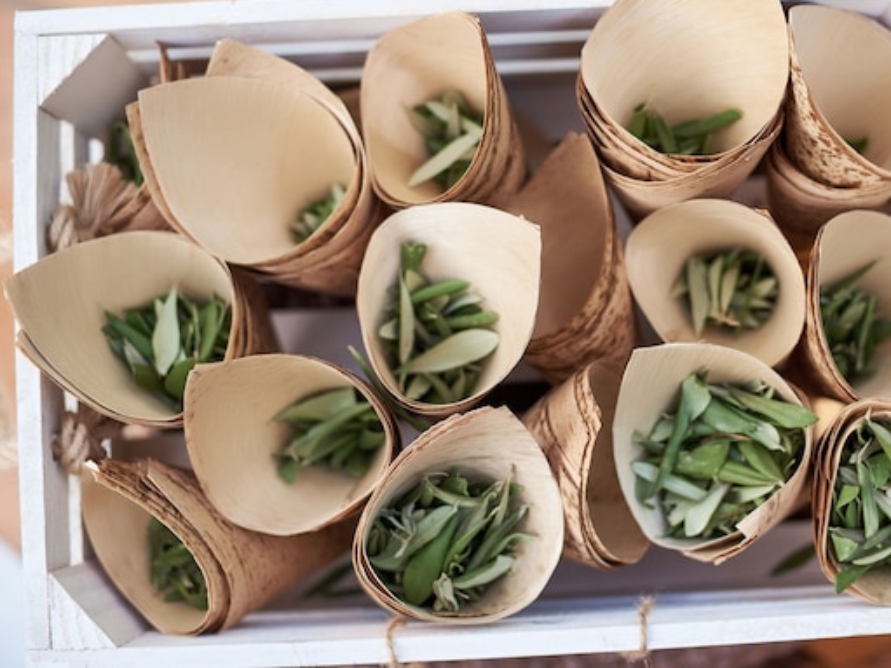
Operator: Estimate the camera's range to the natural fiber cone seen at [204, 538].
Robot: Approx. 0.591 m
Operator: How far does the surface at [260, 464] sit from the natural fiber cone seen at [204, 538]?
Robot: Approx. 0.042 m
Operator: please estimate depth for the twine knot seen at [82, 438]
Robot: Approx. 0.607 m
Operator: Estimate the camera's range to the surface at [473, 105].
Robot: Approx. 0.643 m
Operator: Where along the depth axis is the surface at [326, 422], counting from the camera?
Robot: Approx. 0.627 m
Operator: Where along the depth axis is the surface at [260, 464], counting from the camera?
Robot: Approx. 0.621 m
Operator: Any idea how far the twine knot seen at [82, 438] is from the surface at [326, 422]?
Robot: Approx. 0.096 m
